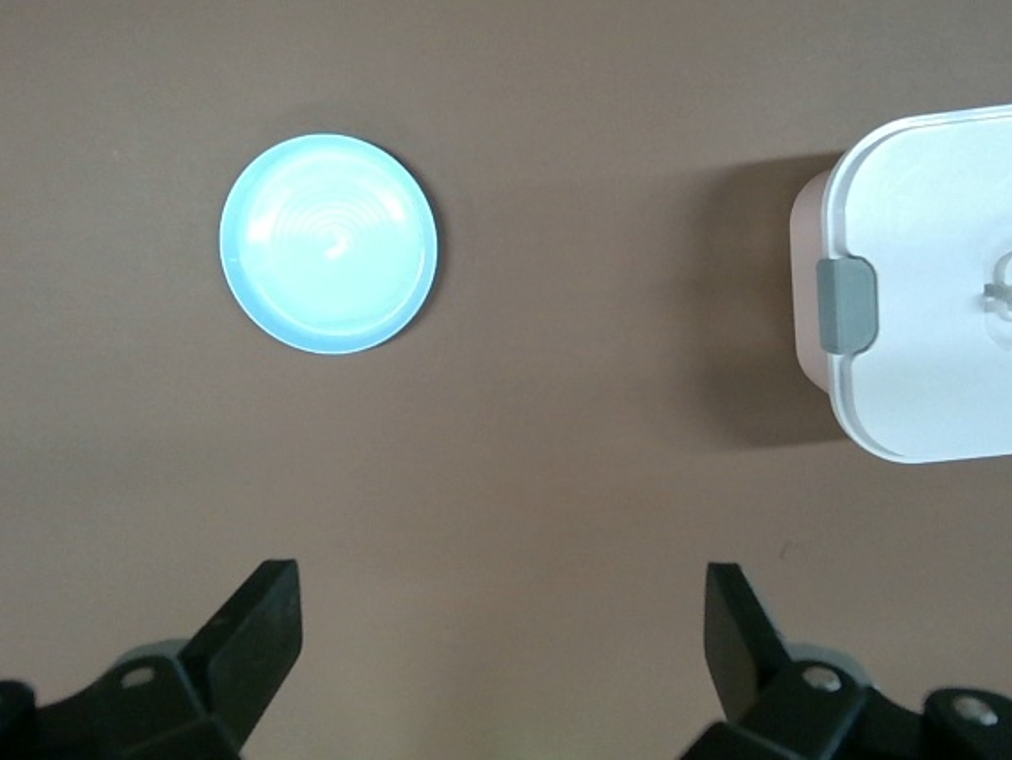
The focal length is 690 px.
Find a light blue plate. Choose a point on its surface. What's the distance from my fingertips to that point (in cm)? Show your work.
Where the fingertips would meet: pixel (501, 601), depth ≈ 16.4 cm
Light blue plate: pixel (329, 231), depth ≈ 59.0 cm
Forward = object depth − fingertip depth = 59.0 − 16.4 = 42.6 cm
Right of the fingertips ≈ -17.5 cm
Down from the fingertips ≈ -15.6 cm
Straight-line distance = √(forward² + right² + down²) = √(42.6² + (-17.5)² + (-15.6)²) = 48.6 cm
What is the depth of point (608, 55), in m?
0.579
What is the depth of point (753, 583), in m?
0.656
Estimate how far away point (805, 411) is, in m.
0.630
